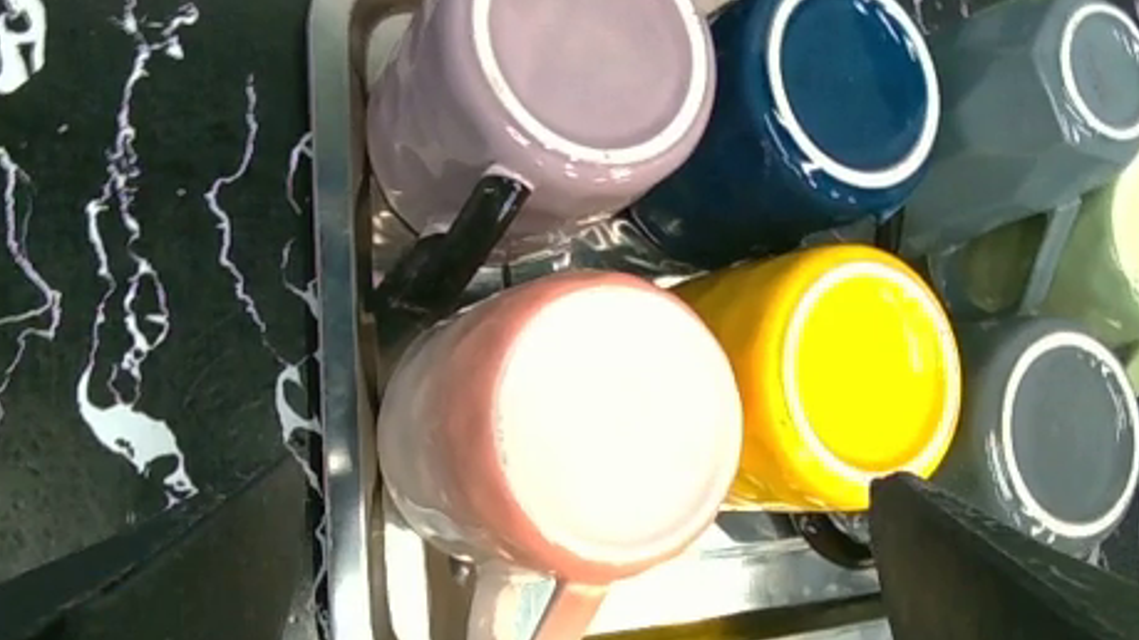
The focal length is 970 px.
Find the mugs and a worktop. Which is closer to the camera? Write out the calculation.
Mugs: at (564, 422), depth ≈ 24.3 cm
Worktop: at (33, 231), depth ≈ 27.4 cm
Comparison: 24.3 < 27.4
Closer: mugs
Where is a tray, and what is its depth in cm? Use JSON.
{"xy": [333, 579], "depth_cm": 29.3}
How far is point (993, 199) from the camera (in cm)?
34.3
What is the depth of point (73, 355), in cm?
27.6
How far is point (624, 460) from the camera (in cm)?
24.9
